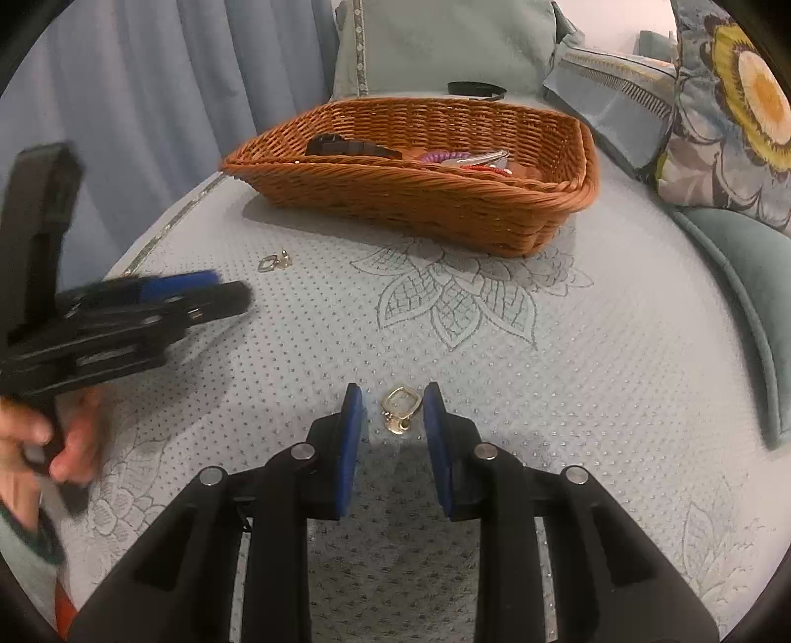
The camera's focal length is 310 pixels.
> Which one is deeper in the image, the brown wicker basket located at column 424, row 203 or the small gold earring located at column 399, row 409?
brown wicker basket
